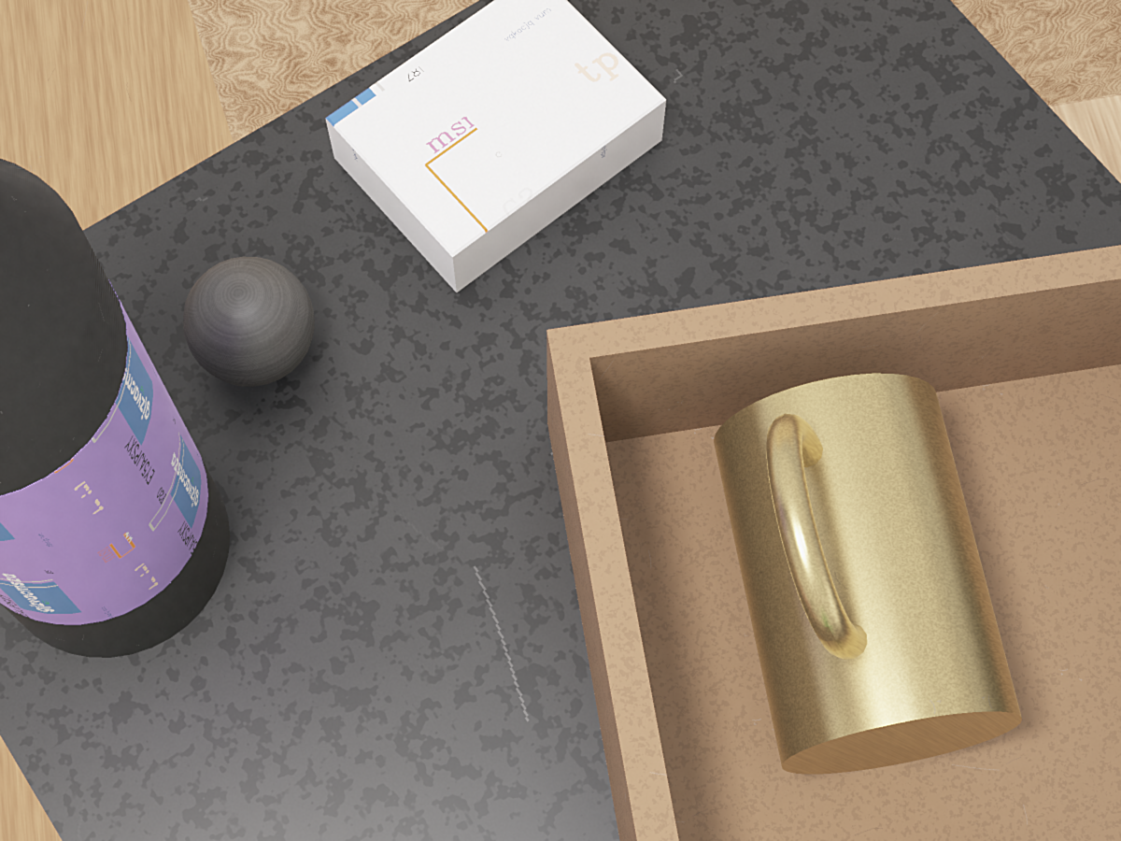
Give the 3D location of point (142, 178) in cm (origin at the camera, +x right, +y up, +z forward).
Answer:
(-34.1, 19.7, 144.9)

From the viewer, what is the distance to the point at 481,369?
603mm

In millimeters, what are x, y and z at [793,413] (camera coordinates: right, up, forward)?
(69, 2, 522)

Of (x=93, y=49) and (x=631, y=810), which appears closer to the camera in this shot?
(x=631, y=810)

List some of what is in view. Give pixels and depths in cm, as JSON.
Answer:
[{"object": "box", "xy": [496, 132], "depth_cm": 60.5}, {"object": "ball", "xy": [248, 321], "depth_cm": 56.4}]

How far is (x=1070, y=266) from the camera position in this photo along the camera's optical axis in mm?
534

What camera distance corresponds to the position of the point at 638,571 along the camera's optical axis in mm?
573

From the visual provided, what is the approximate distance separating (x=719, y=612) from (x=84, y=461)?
0.721 feet

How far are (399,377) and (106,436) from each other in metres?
0.173

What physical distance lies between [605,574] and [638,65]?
0.229 meters

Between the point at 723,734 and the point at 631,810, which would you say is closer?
the point at 631,810

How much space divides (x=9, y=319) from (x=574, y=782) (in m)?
0.247

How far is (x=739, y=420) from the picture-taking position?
1.753 feet

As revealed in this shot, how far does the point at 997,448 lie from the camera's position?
58.9 cm

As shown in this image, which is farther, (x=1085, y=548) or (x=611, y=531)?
(x=1085, y=548)

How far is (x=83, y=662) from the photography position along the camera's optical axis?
564 mm

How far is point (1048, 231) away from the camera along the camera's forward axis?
0.623 meters

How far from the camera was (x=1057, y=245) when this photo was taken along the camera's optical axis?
2.038ft
